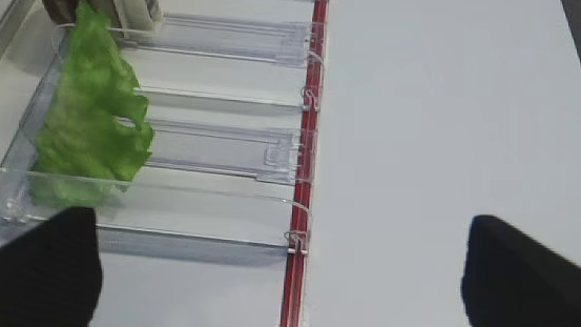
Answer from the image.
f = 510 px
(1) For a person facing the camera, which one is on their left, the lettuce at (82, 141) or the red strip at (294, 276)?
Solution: the red strip
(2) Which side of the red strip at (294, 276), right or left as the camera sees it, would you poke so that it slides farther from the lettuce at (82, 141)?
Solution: left
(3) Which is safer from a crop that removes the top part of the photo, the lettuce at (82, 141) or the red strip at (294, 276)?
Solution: the red strip
